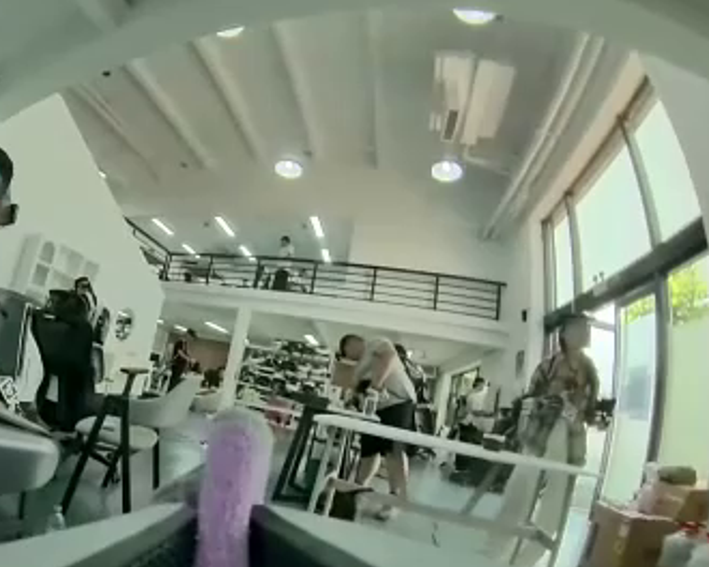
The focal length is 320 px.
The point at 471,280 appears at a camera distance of 7.0 m.
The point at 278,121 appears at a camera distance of 6.5 m.
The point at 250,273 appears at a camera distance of 7.1 m.
